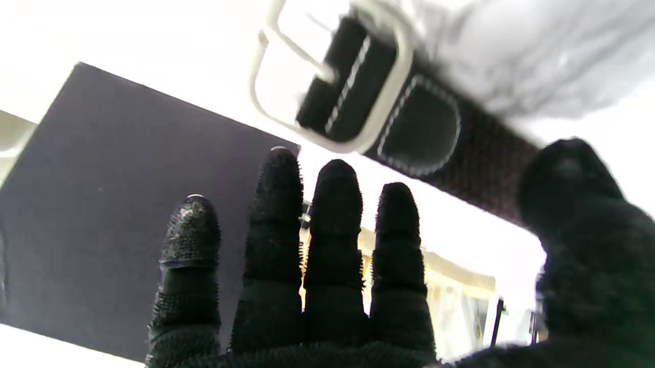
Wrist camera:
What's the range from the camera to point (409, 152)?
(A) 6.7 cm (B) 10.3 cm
B

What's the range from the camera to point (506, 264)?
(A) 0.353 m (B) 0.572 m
A

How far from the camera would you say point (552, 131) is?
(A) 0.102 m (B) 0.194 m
A

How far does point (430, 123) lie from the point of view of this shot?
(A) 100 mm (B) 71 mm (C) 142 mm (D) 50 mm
A

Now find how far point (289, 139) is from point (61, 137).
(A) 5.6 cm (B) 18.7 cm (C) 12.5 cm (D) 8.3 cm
C

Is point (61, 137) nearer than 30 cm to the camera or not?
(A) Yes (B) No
A

